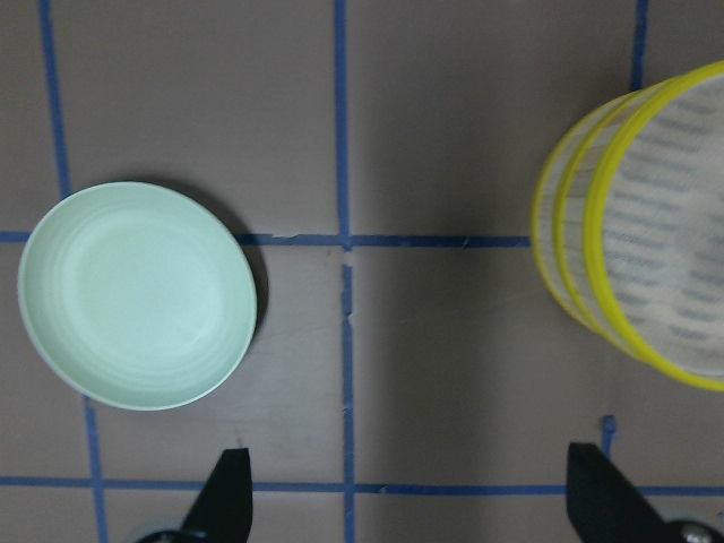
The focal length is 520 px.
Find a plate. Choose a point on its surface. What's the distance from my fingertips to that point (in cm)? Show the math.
Where the fingertips would meet: at (405, 461), depth ≈ 16.0 cm
Plate: at (137, 294), depth ≈ 46.9 cm
Ahead = object depth − fingertip depth = 46.9 − 16.0 = 30.9 cm
Right of the fingertips ≈ -21.6 cm
Down from the fingertips ≈ -3.9 cm
Straight-line distance = √(ahead² + right² + down²) = √(30.9² + (-21.6)² + (-3.9)²) = 37.9 cm
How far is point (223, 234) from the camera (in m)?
0.439
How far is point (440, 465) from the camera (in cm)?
49.9
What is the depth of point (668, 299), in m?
0.385
